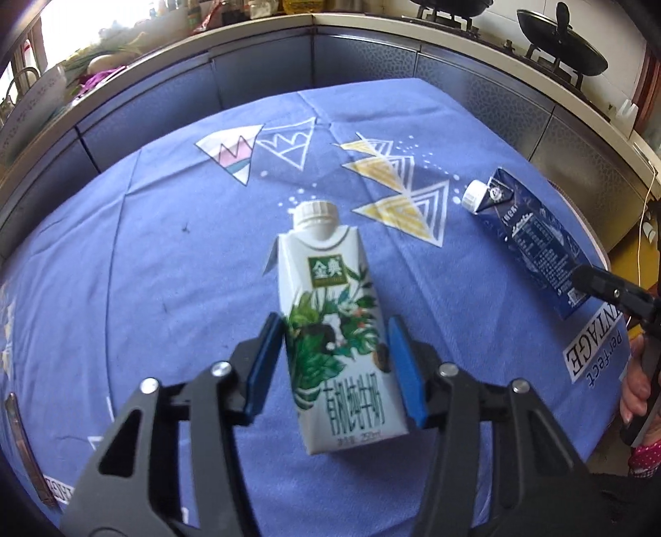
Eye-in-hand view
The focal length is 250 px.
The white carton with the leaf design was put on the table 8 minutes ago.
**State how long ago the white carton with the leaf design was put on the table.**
It was put on the table 8 minutes ago.

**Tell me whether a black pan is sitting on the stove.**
Yes, it is.

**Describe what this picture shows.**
A two-jawed gripper is positioned around a white carton with green leaf artwork on a blue patterned tablecloth in a kitchen, with a dark blue carton held by another gripper at the right.

**In terms of depth, which comes first from the camera: point [179, 118] or the white carton near [330, 298]?**
white carton near [330, 298]

**In terms of distance from the camera, does point [436, 195] exceed point [312, 346]?**
Yes.

**Hey, which is nearer the camera, the blue cloth near [165, 247] or point [243, 400]?**
point [243, 400]

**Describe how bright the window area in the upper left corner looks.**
Very bright, washed out

